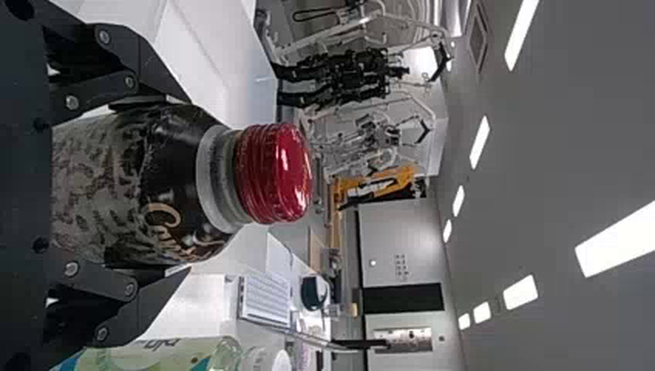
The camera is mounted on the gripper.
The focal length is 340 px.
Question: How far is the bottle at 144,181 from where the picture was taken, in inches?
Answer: It's 4.2 inches away.

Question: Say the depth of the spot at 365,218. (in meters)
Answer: Approximately 7.663 meters.

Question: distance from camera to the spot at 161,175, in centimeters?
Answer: The spot at 161,175 sits about 10.8 centimeters away.

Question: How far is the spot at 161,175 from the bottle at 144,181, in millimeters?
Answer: I get 6 millimeters.

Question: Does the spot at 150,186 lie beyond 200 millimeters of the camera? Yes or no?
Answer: No

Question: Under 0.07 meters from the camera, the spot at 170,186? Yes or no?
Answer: No

